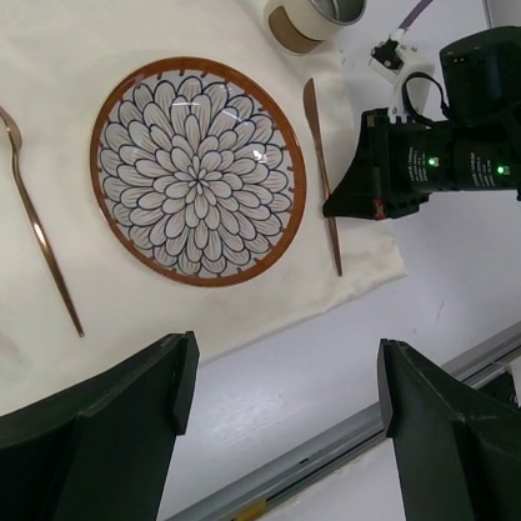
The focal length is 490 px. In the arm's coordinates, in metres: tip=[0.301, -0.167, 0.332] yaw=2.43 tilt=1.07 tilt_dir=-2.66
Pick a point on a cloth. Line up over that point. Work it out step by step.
Cloth: pixel (49, 51)
Where the gripper would land: (89, 333)
Error right in the picture ~ -0.041 m
Error up in the picture ~ 0.229 m
Picture right, in the arm's axes = (cos(yaw), sin(yaw)) = (cos(2.43), sin(2.43)) = (-0.757, 0.653)
Picture up, in the arm's axes = (-sin(yaw), cos(yaw)) = (-0.653, -0.757)
Move = error right * picture right + error up * picture up = -0.041 * (-0.757, 0.653) + 0.229 * (-0.653, -0.757) = (-0.118, -0.200) m
Target = tip + move = (0.301, -0.167) + (-0.118, -0.200) = (0.183, -0.367) m
Distance to move = sqrt((-0.118)**2 + (-0.200)**2) = 0.232 m
Lined up already (within 0.02 m)? 0.232 >= 0.02, so no
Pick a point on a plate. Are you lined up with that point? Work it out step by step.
Plate: pixel (196, 160)
Where the gripper would land: (89, 333)
Error right in the picture ~ 0.086 m
Error up in the picture ~ 0.161 m
Picture right, in the arm's axes = (cos(yaw), sin(yaw)) = (cos(2.43), sin(2.43)) = (-0.757, 0.653)
Picture up, in the arm's axes = (-sin(yaw), cos(yaw)) = (-0.653, -0.757)
Move = error right * picture right + error up * picture up = 0.086 * (-0.757, 0.653) + 0.161 * (-0.653, -0.757) = (-0.170, -0.066) m
Target = tip + move = (0.301, -0.167) + (-0.170, -0.066) = (0.131, -0.233) m
Distance to move = sqrt((-0.170)**2 + (-0.066)**2) = 0.182 m
Lined up (within 0.02 m)? 0.182 >= 0.02, so no
